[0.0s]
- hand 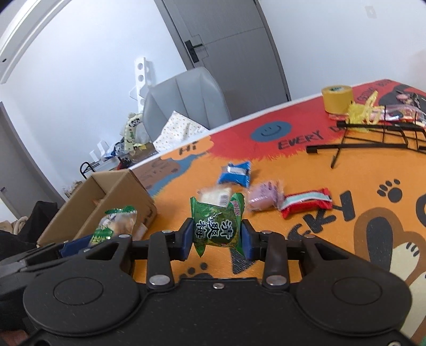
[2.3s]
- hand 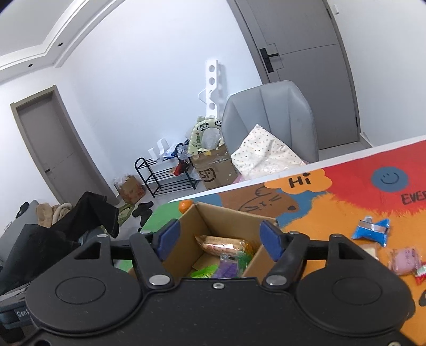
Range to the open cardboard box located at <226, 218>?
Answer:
It's about 308 mm away.
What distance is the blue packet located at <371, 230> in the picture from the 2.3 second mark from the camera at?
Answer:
230 mm or so.
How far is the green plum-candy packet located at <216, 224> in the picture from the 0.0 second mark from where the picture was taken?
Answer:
Roughly 130 mm.
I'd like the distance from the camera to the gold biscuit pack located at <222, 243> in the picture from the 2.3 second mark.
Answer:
Looks like 311 mm.
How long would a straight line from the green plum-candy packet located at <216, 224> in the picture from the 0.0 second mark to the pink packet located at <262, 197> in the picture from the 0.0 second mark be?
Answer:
About 140 mm apart.
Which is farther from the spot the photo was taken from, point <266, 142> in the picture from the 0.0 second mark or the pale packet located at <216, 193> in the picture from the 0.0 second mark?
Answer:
Point <266, 142> in the picture from the 0.0 second mark, it's more distant.
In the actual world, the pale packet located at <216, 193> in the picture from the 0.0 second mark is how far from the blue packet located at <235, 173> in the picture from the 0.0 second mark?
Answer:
approx 52 mm
